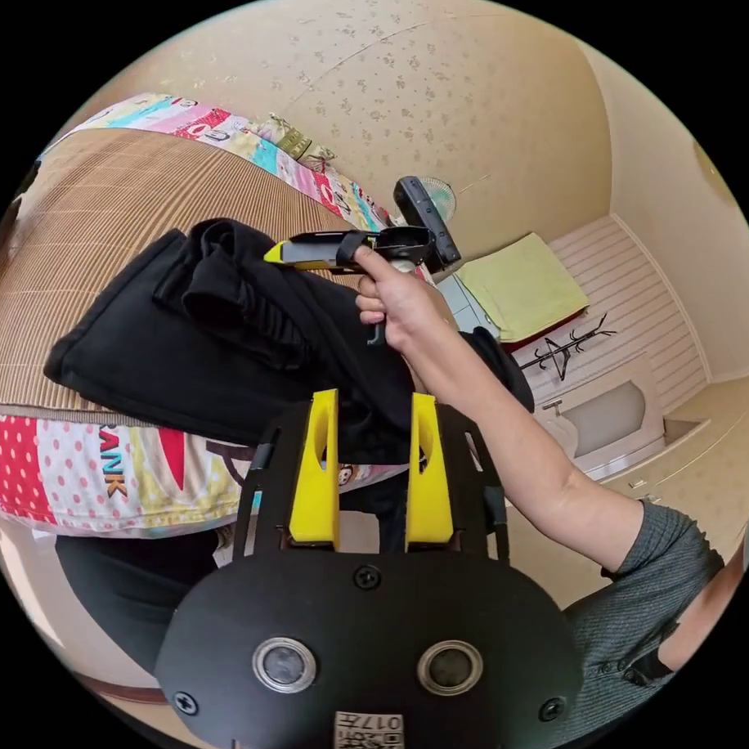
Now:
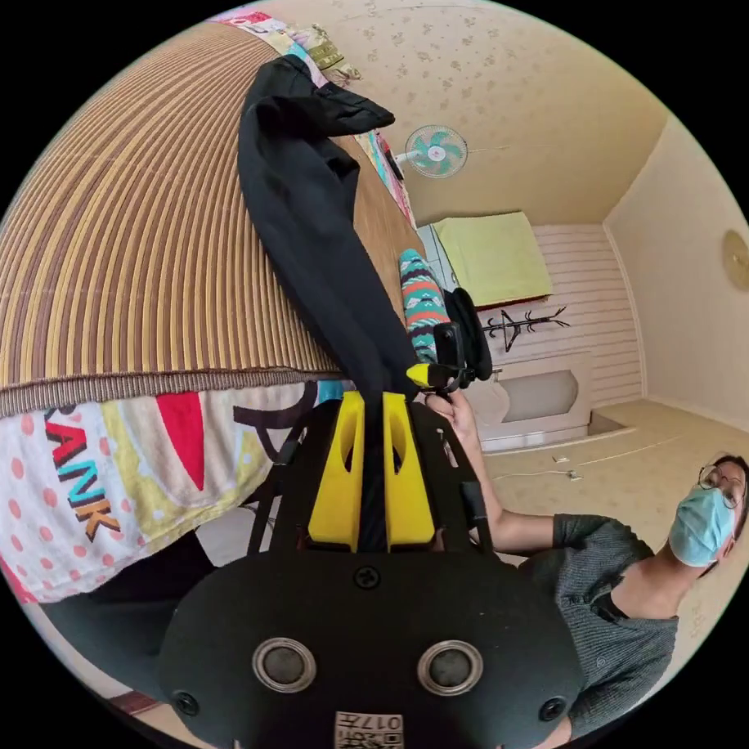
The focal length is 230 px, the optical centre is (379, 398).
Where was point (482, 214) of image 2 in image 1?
[497, 249]
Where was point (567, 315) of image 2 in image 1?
[611, 322]
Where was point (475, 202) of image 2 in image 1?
[486, 239]
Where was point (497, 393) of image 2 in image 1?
[562, 427]
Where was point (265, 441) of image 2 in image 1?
[230, 468]
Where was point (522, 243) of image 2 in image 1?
[543, 264]
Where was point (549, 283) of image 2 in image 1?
[582, 295]
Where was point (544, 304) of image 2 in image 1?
[586, 318]
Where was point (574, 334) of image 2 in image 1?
[624, 341]
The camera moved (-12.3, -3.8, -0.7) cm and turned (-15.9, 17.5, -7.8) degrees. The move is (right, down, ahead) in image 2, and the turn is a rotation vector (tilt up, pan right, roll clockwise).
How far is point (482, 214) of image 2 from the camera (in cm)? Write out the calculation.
Match in image 1: (497, 249)
Lens distortion: too large to triangulate
Depth: about 148.1 cm
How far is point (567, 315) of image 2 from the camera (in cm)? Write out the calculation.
Match in image 1: (611, 322)
Lens distortion: too large to triangulate
Depth: about 158.6 cm
